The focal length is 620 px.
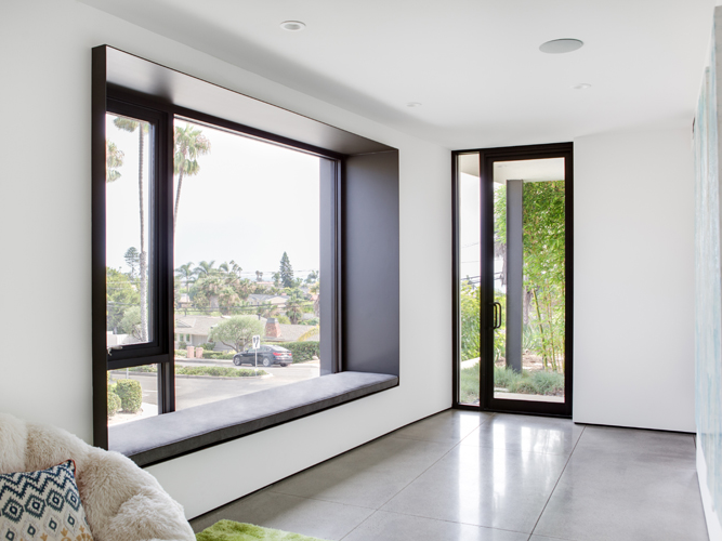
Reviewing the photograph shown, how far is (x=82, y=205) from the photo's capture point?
2619 mm

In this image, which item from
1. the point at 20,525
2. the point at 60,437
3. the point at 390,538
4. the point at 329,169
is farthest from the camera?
the point at 329,169

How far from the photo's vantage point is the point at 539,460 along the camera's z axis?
14.3ft

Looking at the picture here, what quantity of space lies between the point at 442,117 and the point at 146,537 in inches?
147

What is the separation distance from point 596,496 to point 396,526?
1276mm

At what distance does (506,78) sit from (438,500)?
8.33 ft

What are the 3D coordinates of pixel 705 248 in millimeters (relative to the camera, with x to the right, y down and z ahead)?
(1556, -101, 2875)

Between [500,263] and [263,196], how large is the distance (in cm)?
266

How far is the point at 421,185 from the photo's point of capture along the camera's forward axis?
559cm

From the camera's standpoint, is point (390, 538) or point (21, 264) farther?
point (390, 538)

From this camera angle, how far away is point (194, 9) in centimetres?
277

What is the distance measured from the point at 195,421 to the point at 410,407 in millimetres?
2585

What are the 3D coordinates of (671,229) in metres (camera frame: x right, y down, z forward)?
(2.56, -0.34, 5.24)

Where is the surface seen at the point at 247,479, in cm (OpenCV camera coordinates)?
(-65, 120, 352)

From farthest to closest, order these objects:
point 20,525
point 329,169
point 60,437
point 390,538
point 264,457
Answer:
point 329,169 > point 264,457 > point 390,538 > point 60,437 > point 20,525

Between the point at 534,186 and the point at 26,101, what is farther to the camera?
the point at 534,186

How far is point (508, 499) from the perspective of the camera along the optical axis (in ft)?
11.6

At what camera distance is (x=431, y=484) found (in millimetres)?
3799

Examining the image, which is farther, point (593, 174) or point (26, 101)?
point (593, 174)

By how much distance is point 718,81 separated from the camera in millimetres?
2094

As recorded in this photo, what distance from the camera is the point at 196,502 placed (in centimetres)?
315

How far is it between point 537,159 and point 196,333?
375 cm

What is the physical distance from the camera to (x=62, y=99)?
8.34 ft
